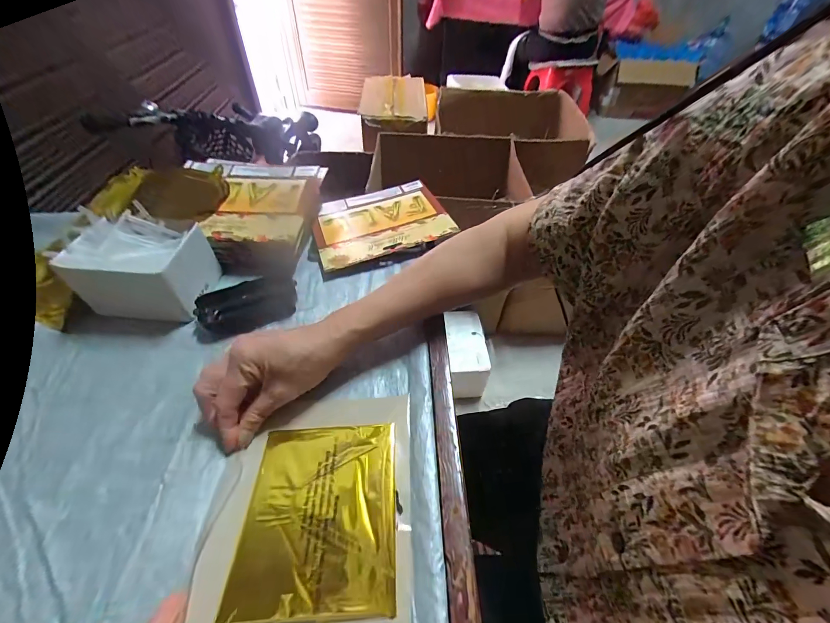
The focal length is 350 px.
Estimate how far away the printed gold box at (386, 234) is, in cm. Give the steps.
Edge pixels: (318, 262), (455, 222)
True size ≈ 21.2 cm
Size in the image = √((455 - 318)² + (262 - 222)²) = 143 px
Depth = focal length · true size / size in the image = 350 · 21.2 / 143 = 51.9 cm
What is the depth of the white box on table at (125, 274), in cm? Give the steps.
Edge pixels: (52, 257), (220, 278)
True size ≈ 19.4 cm
Size in the image = √((220 - 52)² + (278 - 257)²) = 169 px
Depth = focal length · true size / size in the image = 350 · 19.4 / 169 = 40.2 cm
